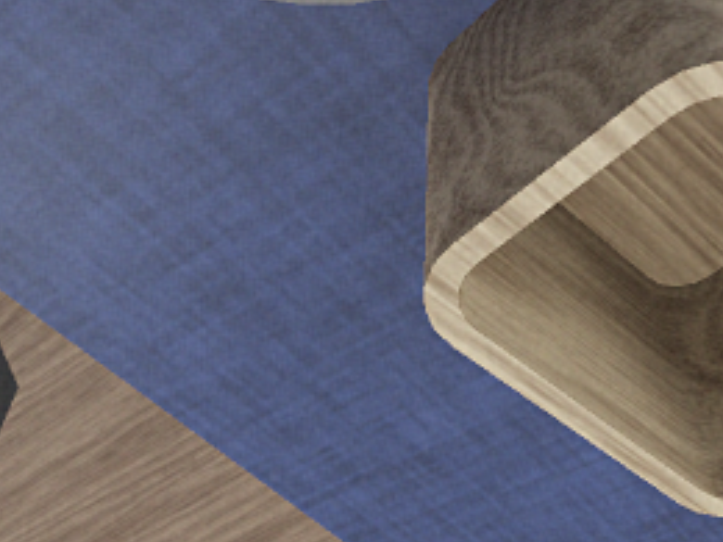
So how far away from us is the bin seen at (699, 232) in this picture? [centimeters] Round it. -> 30 centimeters.
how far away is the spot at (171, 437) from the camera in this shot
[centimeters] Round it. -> 39 centimeters.
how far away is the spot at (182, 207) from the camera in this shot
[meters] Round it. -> 0.31 meters.
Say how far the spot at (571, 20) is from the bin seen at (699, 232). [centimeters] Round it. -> 11 centimeters.
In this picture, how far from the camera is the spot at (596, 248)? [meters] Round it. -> 0.29 meters.
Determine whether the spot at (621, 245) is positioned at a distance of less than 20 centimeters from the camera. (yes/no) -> No.
